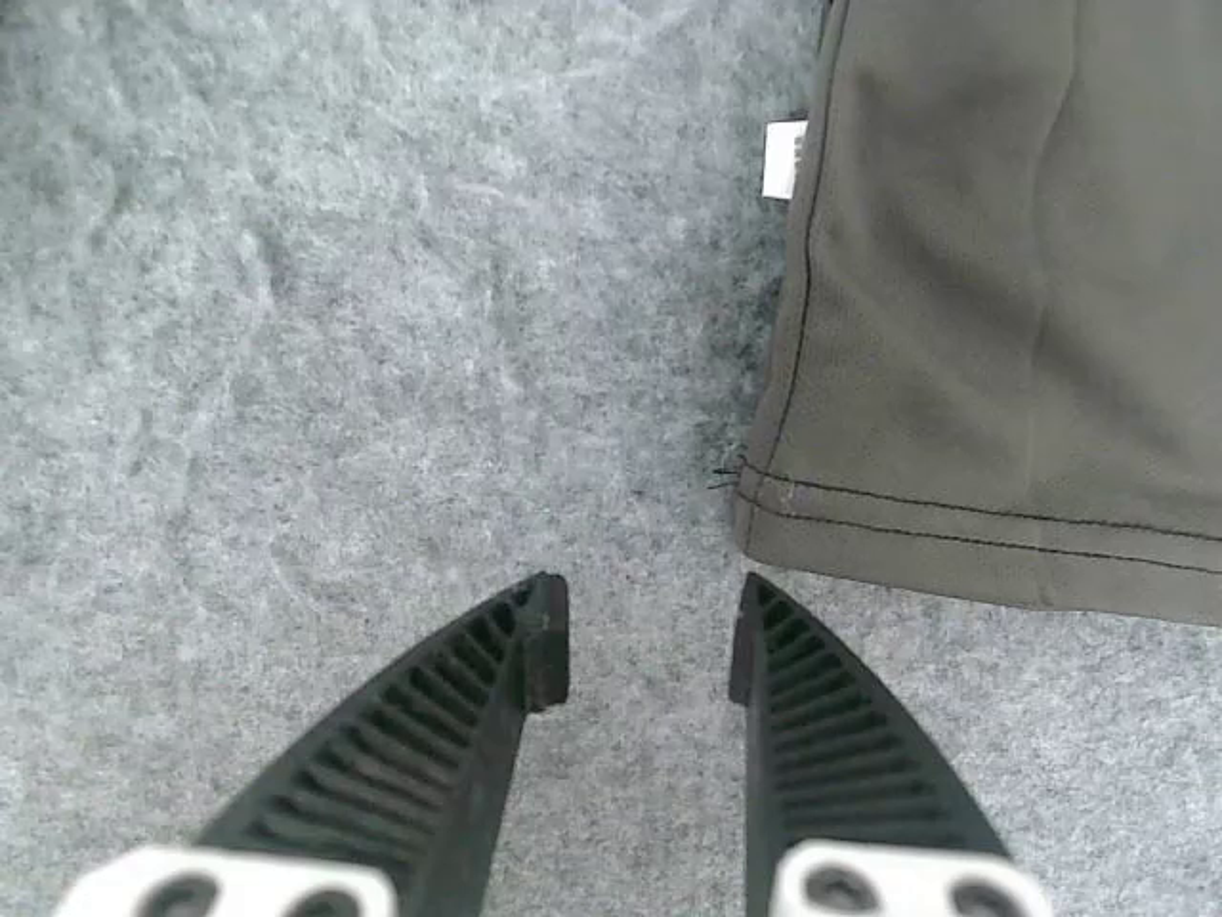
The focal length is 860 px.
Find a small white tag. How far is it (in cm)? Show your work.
Position in the image: (783, 148)
Endpoints: (781, 199), (786, 123)
Span in pixels = √((786 - 781)² + (199 - 123)²) = 76 px
Real span ≈ 1.5 cm
Distance from the camera = focal length · real span / span in pixels = 860 · 1.5 / 76 = 17.0 cm
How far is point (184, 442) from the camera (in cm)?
18.2
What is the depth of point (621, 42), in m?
0.17
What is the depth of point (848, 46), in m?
0.15
